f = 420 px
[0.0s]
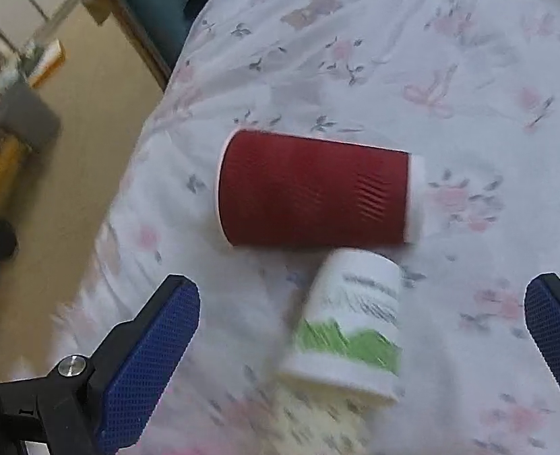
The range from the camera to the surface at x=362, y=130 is 32.0 cm.
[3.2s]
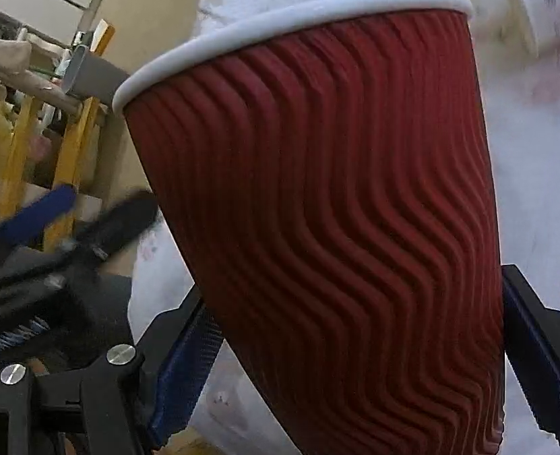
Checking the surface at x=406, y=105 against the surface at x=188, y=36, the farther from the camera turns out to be the surface at x=188, y=36.
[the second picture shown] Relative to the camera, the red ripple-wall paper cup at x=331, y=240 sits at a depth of 6.8 cm.
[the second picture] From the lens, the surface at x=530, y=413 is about 16.5 cm away.
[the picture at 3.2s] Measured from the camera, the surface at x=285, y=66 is 5.9 cm away.
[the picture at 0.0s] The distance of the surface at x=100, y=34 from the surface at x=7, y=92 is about 59.6 cm.
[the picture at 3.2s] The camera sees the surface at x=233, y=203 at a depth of 6.9 cm.
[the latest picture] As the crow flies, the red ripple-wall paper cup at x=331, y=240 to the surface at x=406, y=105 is 2.5 cm.
